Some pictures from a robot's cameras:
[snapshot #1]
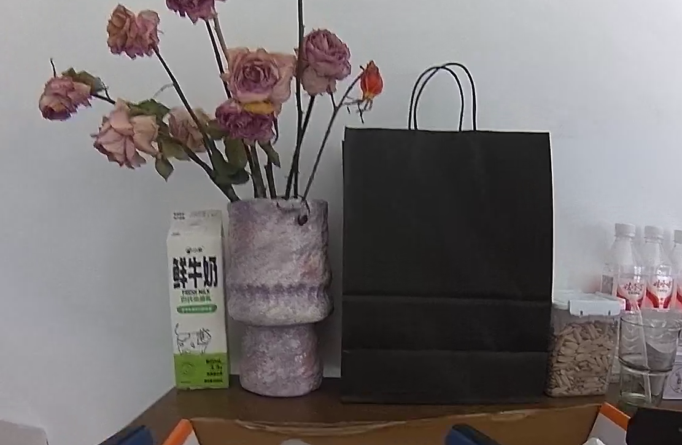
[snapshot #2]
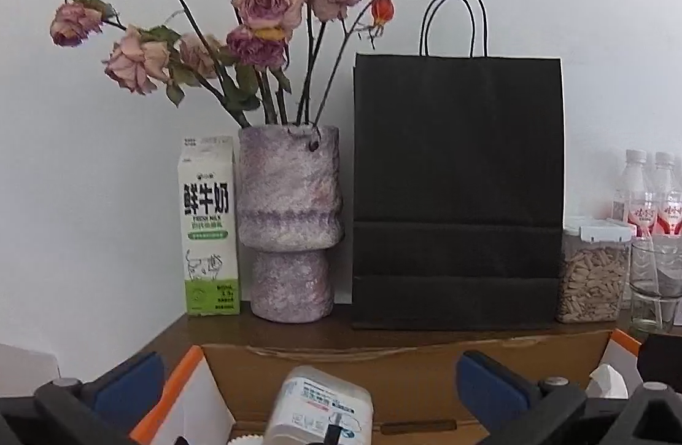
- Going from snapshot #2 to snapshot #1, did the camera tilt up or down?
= up
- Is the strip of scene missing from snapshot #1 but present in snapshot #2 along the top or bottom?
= bottom
